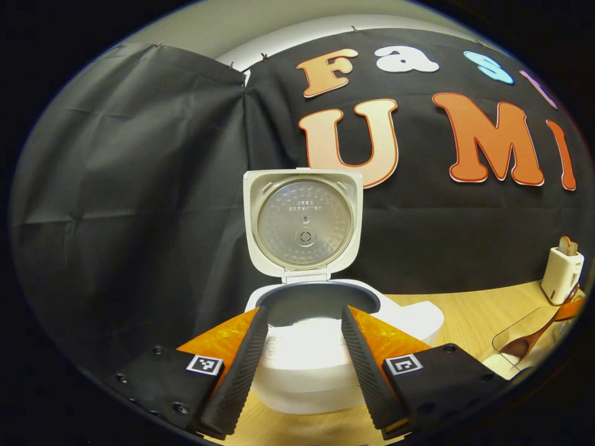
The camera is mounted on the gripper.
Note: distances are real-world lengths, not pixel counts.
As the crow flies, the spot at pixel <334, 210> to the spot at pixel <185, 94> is 85 cm.
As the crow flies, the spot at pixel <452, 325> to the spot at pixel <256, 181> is 62 cm.
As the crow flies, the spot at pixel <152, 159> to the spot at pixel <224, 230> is 41 cm.
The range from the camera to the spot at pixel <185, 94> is 58 cm.
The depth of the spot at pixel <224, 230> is 72 cm.
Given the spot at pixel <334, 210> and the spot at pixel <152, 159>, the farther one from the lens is the spot at pixel <152, 159>.
